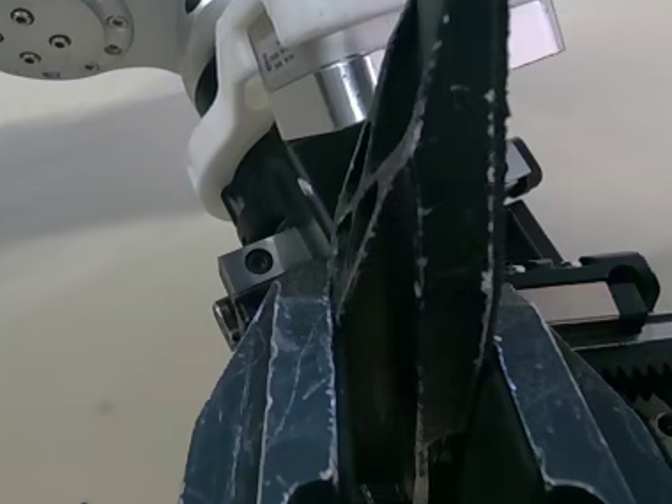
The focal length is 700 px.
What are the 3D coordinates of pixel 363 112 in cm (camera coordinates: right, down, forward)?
(0.4, -2.1, 10.3)

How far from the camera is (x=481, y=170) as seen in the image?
0.061m

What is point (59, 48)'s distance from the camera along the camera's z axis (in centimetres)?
18.7

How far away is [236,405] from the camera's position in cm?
6.5

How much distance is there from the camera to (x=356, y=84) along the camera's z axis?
0.103m

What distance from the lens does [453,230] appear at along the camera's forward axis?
62mm

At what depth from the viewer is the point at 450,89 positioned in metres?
0.059

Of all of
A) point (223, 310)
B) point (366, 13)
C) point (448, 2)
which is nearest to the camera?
point (448, 2)

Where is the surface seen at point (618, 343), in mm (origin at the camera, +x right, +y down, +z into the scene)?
(46, 15, 113)

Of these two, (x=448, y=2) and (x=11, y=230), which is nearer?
(x=448, y=2)

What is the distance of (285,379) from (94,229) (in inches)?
7.00

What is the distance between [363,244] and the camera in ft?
0.220

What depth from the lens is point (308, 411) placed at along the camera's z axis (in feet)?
0.205

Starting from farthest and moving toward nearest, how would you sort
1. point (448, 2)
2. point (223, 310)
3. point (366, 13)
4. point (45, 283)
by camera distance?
point (45, 283)
point (223, 310)
point (366, 13)
point (448, 2)

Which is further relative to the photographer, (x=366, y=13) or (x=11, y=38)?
(x=11, y=38)

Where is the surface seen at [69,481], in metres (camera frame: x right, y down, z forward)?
(-0.064, 0.056, 0.172)

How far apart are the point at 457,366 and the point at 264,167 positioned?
0.300 feet

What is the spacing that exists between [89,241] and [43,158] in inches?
1.97

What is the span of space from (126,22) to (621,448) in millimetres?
164

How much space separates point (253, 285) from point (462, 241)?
8.3cm

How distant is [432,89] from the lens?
0.194 ft

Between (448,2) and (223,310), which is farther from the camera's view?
(223,310)

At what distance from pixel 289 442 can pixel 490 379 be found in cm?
2.1
